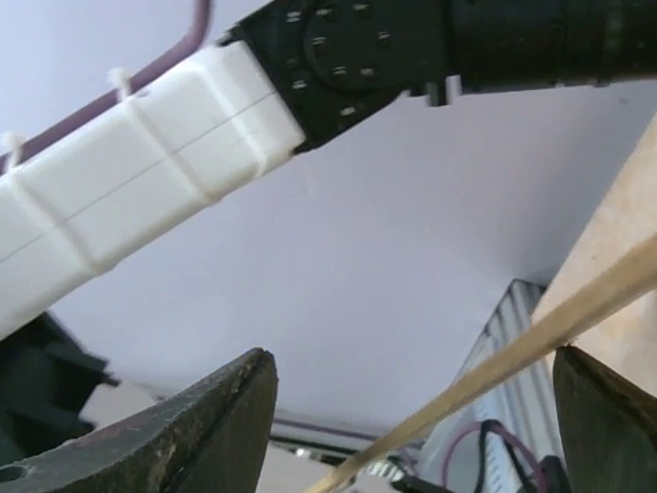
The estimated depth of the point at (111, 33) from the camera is 50.7 centimetres.
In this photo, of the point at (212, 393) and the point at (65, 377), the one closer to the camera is the point at (212, 393).
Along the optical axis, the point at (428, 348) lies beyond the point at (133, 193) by 41.5 centimetres.
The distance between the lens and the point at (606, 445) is 9.9 centimetres.
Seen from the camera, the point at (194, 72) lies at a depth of 25.4 centimetres.
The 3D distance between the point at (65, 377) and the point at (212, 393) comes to 24.1 centimetres.
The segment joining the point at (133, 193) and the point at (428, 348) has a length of 48.0 centimetres.
